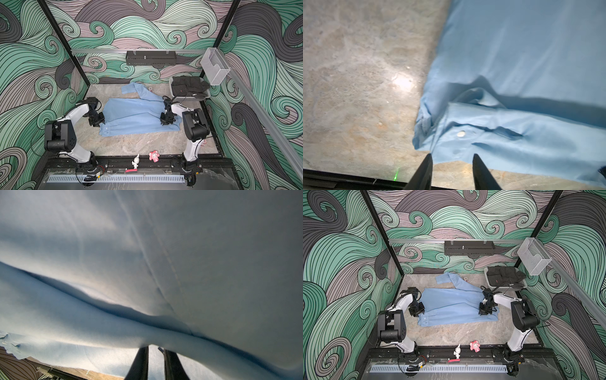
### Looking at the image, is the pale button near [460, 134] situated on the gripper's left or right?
Right

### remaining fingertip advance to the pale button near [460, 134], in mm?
40 millimeters

